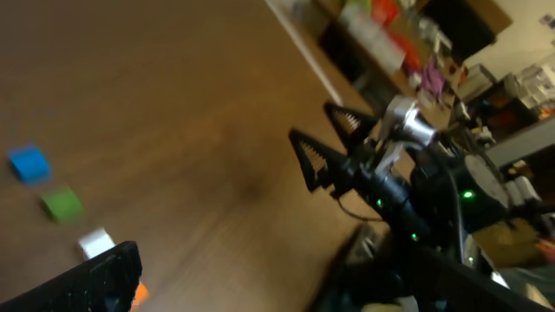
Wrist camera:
How far does the green cube at 62,203 sit to either side of the jaws? Report lengths in centimeters. Number only. Positive means right. -24.2
What's the z-distance of the green cube at 62,203 from the camera? Report lengths in centimeters. Number only. 30.8
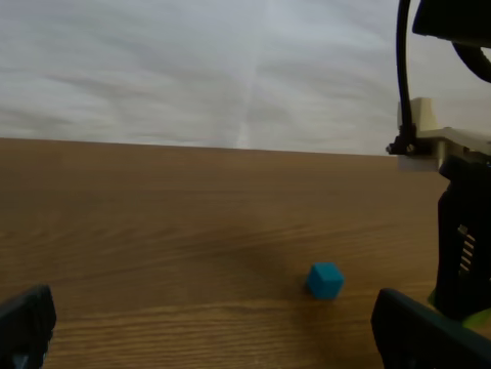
How far does the separate small blue plastic cube at 324,277 sit to either side of the jaws? Report lengths in centimeters. Number only. Positive means right. 10.8
What's the z-distance of the separate small blue plastic cube at 324,277 from the camera? Report lengths in centimeters. Number only. 34.8
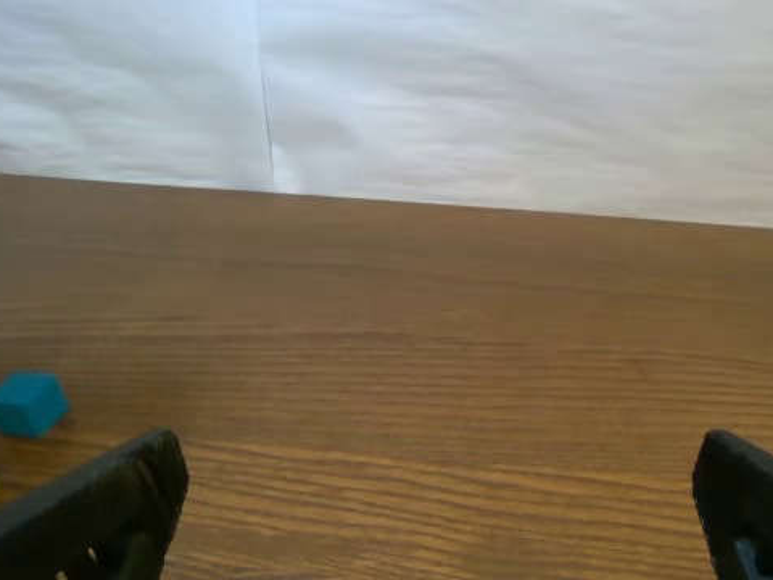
How far does the blue cube at 28,403 sit to either side of the jaws? Report lengths in centimeters. Number only. Count right as positive. -24.1
What's the z-distance of the blue cube at 28,403 from the camera? Report lengths in centimeters. Number only. 30.2
